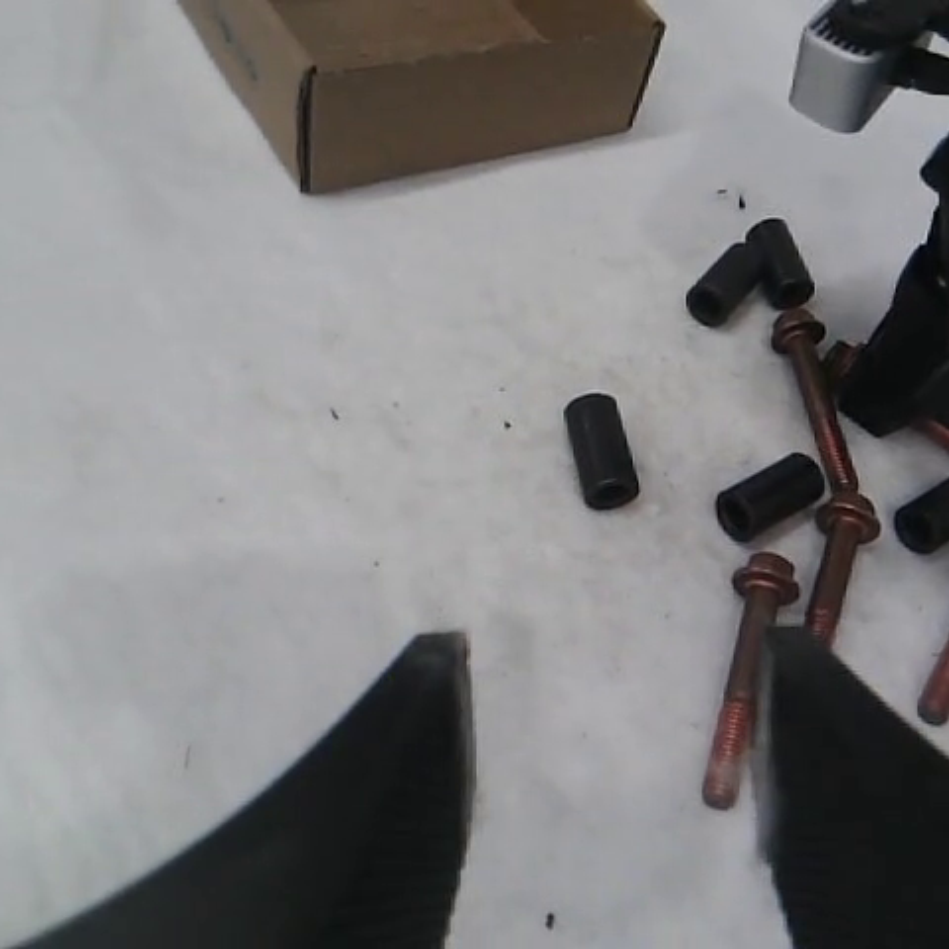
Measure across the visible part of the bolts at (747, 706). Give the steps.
Actual size ≈ 7.0 cm
Opposite edges: (732, 806), (771, 553)
Apparent size = √((771 − 732)² + (806 − 553)²) = 256 px
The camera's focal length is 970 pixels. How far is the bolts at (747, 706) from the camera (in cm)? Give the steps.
Distance from the camera = focal length × actual size ÷ apparent size = 970 × 7.0 ÷ 256 = 26.5 cm
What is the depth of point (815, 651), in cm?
10.8
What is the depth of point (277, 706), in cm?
23.9
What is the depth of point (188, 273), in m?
0.313
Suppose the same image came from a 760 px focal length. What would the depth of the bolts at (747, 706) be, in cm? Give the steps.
Distance from the camera = focal length × actual size ÷ apparent size = 760 × 7.0 ÷ 256 = 20.8 cm
